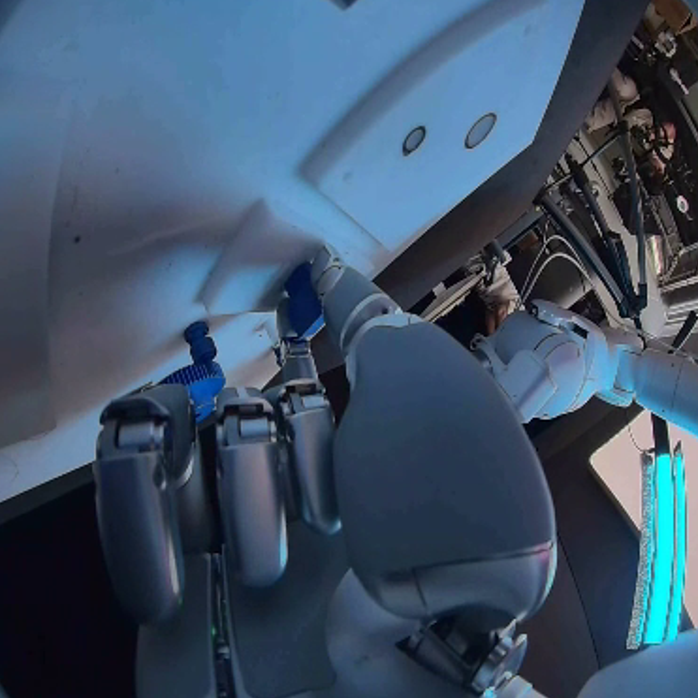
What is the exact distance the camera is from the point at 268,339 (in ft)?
0.679

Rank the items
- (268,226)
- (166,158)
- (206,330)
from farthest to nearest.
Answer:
1. (206,330)
2. (268,226)
3. (166,158)

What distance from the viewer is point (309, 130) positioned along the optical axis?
0.241ft

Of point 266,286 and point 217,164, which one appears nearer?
point 217,164

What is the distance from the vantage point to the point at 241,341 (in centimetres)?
17.7

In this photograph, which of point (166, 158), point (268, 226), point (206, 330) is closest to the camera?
point (166, 158)

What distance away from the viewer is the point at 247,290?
0.115 m

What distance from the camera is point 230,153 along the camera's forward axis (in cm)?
6.2

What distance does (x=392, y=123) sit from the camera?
3.17 inches

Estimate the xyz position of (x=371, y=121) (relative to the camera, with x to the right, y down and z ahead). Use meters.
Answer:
(0.008, -0.065, 0.077)

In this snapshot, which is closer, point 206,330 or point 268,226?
point 268,226

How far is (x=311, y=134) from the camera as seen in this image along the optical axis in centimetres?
7.5

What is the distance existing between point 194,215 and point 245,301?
54 millimetres

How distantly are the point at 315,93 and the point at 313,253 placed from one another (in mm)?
70

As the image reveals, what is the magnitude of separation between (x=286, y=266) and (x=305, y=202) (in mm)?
29

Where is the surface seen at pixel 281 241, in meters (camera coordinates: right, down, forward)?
(-0.029, -0.037, 0.103)

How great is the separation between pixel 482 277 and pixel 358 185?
1510mm

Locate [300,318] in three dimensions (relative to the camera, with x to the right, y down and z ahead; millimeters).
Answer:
(-25, -13, 131)

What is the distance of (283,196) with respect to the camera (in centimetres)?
9.2

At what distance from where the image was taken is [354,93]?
6.9 cm

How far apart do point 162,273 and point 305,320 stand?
70mm

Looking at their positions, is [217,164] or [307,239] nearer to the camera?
[217,164]
